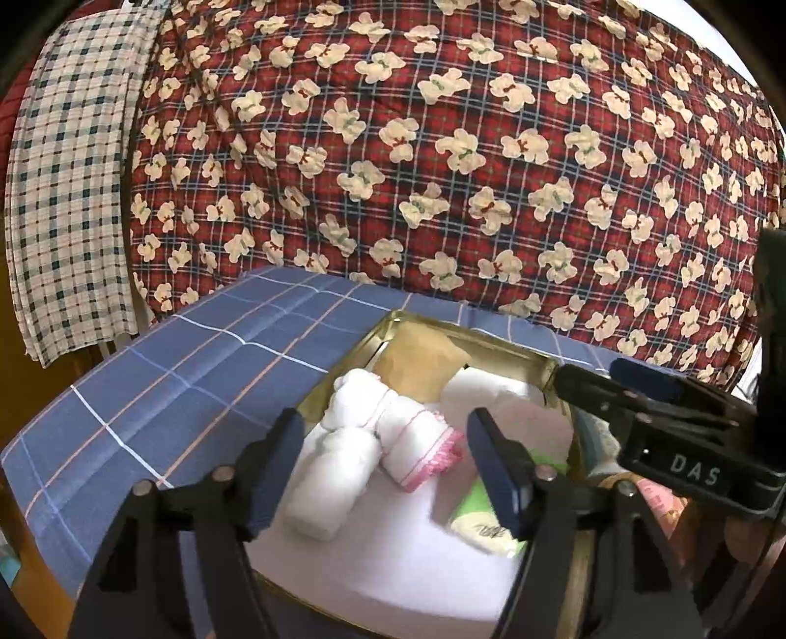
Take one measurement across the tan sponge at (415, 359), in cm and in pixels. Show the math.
True size ≈ 6.1 cm
Opposite edges: (390, 339), (447, 383)
Size in the image = √((447 - 390)² + (383 - 339)²) = 72 px
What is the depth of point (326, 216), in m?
0.485
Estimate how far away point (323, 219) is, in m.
0.492
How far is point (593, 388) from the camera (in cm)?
11.4
